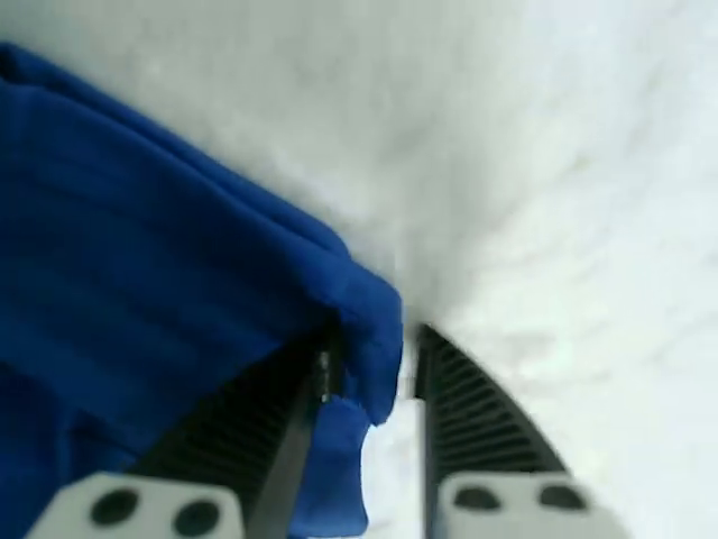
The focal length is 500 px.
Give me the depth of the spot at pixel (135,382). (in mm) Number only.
144
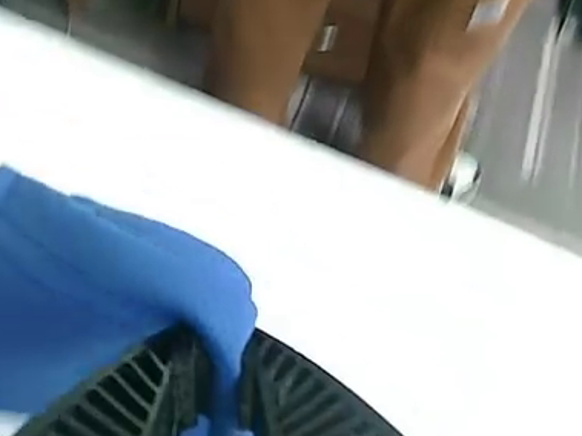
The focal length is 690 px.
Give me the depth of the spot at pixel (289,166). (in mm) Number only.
389
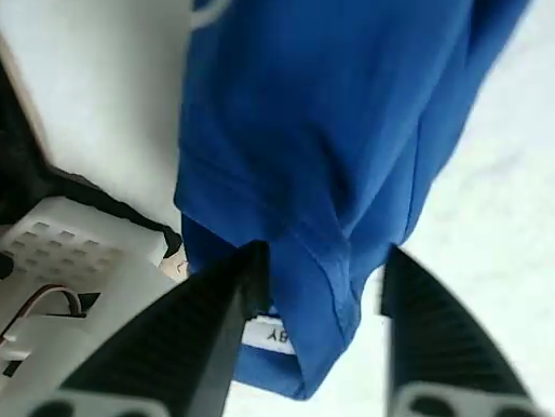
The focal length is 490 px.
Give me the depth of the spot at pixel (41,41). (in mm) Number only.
182
